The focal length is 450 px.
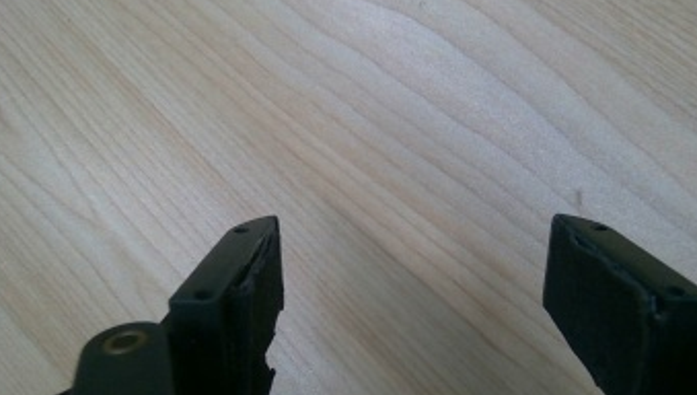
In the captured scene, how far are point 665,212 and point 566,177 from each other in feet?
0.093

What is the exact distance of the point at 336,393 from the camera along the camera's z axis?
0.122 metres

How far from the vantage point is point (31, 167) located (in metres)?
0.149

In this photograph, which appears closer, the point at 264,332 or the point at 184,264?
the point at 264,332

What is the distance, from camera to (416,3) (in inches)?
5.57

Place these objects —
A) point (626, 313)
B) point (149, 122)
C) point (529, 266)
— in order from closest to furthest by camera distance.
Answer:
point (626, 313)
point (529, 266)
point (149, 122)

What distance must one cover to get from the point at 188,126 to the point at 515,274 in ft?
0.355

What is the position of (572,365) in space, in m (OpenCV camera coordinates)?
(0.060, 0.045, 0.114)

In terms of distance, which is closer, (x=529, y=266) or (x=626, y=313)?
(x=626, y=313)

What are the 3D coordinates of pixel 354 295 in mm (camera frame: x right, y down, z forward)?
(2, 28, 126)

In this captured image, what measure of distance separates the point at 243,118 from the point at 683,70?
132mm

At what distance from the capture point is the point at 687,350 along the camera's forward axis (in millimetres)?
61

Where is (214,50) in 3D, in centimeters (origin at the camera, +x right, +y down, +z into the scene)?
(-4.3, -4.7, 14.8)

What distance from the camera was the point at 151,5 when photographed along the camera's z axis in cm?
15.5

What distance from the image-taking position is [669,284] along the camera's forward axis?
0.207ft

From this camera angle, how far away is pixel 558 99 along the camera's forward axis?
0.423 feet

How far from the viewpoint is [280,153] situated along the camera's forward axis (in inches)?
5.43

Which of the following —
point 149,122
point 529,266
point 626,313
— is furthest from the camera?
point 149,122

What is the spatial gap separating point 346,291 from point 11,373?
10.3 cm

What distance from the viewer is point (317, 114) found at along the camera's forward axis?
13.9cm

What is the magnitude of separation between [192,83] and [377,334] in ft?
0.319

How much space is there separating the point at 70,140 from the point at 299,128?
7.4 centimetres

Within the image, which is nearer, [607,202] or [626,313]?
[626,313]
